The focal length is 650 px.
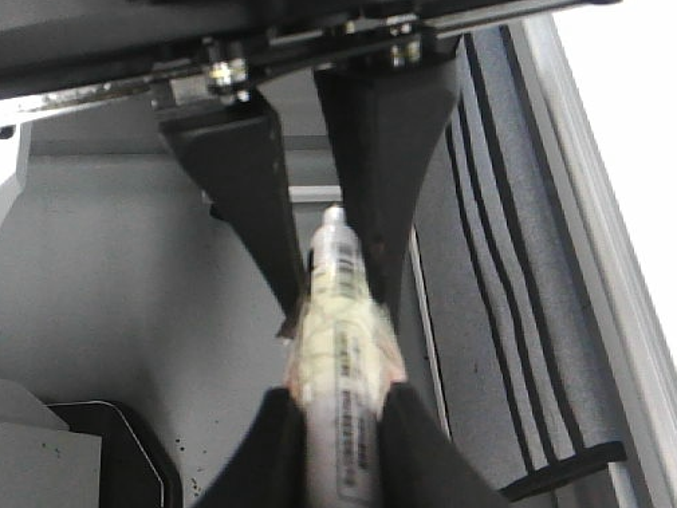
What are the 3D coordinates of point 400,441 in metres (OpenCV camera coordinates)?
(0.009, 0.026, 0.092)

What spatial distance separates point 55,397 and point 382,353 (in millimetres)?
1069

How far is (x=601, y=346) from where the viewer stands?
1.344 ft

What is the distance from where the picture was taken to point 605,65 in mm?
367

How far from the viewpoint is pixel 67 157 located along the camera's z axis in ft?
4.241

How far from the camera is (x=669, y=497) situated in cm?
29.6

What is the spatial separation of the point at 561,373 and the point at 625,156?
164 mm

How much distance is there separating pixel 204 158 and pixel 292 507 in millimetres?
70

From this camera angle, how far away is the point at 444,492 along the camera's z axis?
0.079 meters

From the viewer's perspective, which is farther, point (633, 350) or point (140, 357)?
point (140, 357)

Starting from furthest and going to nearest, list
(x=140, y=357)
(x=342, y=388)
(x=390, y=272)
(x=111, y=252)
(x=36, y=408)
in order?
(x=111, y=252) → (x=140, y=357) → (x=36, y=408) → (x=390, y=272) → (x=342, y=388)

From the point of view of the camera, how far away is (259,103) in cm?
12.9

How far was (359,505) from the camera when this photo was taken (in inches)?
3.52

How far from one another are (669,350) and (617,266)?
0.048 m

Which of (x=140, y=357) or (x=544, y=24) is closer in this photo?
(x=544, y=24)

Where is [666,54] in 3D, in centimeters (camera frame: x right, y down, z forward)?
(16.9, -10.3, 34.0)

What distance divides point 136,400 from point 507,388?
0.736m

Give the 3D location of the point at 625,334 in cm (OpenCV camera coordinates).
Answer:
(14.0, 3.9, 32.2)

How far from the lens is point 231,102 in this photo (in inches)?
5.07

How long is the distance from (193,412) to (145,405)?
0.079 meters

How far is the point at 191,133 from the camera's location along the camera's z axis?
0.126 meters

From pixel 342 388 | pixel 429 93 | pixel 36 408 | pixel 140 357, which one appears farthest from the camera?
pixel 140 357

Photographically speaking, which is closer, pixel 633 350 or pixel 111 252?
pixel 633 350
